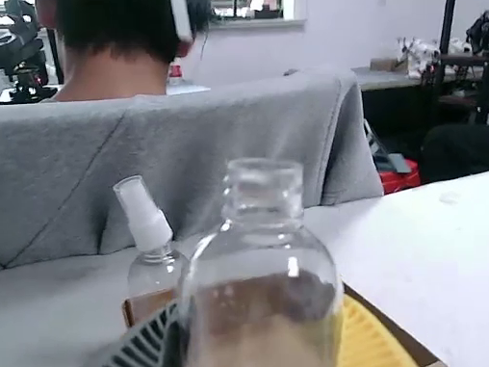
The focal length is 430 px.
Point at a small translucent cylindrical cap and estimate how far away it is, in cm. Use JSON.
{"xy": [151, 231], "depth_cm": 26.2}
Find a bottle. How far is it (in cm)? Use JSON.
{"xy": [156, 270], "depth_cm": 27.4}
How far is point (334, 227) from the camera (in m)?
0.519
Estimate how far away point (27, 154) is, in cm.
31.9
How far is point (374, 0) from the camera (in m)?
2.354
